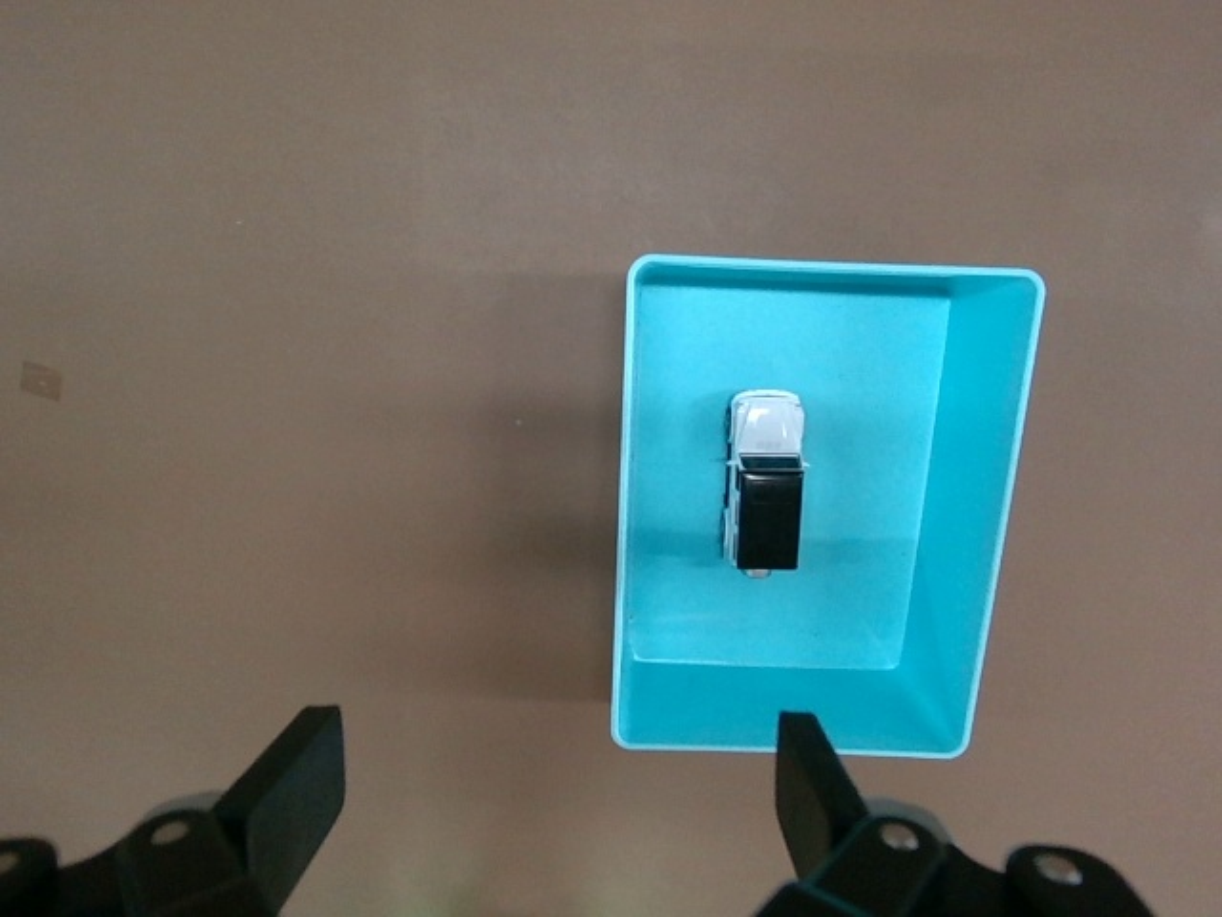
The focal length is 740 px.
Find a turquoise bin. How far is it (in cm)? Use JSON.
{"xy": [905, 362], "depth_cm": 52.9}
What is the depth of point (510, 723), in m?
0.60
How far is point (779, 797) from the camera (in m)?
0.14
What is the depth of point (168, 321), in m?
0.53
